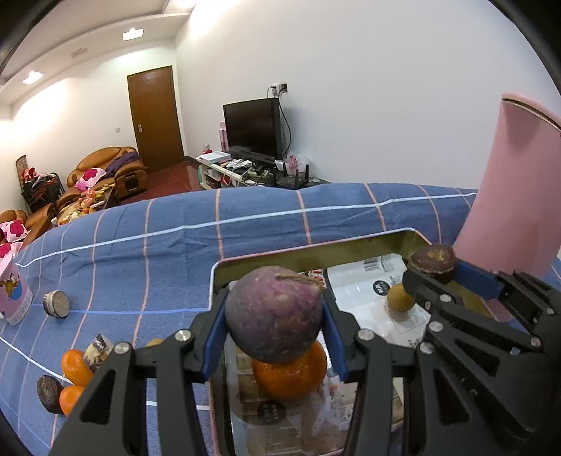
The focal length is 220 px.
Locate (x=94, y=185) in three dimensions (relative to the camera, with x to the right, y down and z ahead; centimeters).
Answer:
(-252.8, -76.9, 216.0)

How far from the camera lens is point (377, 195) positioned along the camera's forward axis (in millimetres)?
234

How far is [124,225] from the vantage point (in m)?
0.219

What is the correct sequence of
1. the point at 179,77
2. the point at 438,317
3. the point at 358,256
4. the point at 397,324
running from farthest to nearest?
1. the point at 179,77
2. the point at 358,256
3. the point at 397,324
4. the point at 438,317

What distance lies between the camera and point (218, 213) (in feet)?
0.730

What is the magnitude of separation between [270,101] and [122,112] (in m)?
3.366

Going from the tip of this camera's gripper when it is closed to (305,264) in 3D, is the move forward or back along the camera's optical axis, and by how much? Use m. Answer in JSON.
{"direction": "forward", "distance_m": 0.064}

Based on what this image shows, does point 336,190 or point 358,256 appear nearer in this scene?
point 358,256

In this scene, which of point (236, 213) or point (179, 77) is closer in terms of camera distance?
point (236, 213)

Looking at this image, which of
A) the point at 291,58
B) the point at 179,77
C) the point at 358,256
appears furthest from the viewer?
the point at 179,77

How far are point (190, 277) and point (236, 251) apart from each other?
55 mm

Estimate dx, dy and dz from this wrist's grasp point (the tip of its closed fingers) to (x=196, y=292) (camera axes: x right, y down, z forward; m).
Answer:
(-0.077, 0.017, 0.068)

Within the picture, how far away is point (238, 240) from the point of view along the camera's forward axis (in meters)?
0.215

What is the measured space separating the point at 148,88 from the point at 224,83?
2289mm

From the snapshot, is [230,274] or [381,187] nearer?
[230,274]

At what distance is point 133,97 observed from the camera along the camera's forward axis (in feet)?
8.564

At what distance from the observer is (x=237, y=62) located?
1.501 m

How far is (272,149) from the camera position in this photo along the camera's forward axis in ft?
4.636

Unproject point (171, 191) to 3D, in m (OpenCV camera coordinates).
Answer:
(-1.391, -0.660, 2.630)

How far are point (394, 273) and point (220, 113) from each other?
257.0 cm

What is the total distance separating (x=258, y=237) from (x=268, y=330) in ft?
0.460

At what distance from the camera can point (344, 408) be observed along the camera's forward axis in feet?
0.346

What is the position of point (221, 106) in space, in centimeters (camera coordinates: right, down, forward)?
(-60.7, -152.8, 205.7)

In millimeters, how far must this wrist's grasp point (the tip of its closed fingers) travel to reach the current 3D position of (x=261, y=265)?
53

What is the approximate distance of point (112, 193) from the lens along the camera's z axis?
1.644m

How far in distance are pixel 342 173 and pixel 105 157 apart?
3565 millimetres

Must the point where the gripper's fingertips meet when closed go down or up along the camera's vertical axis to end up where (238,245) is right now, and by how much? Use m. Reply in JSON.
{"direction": "up", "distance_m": 0.030}
